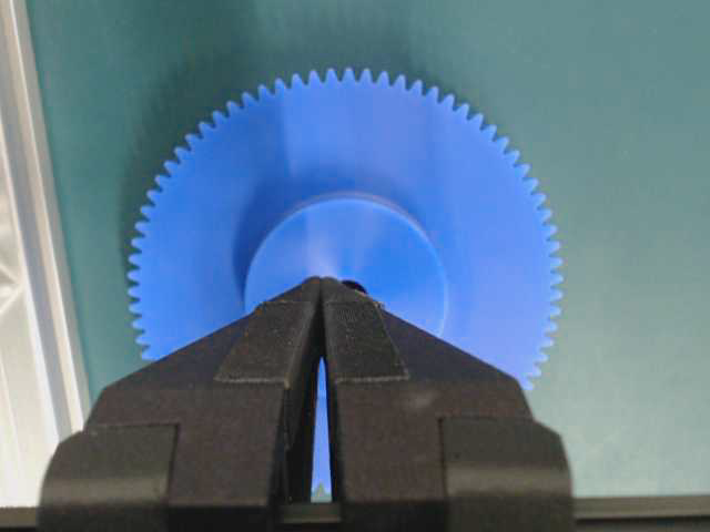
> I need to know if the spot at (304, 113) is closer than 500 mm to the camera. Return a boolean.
true
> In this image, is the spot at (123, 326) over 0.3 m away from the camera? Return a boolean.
false
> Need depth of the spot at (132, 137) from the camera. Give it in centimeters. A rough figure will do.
21 cm
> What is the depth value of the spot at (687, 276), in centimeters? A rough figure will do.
22 cm
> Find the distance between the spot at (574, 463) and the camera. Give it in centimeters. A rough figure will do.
23 cm
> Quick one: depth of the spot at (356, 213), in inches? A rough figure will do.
8 in
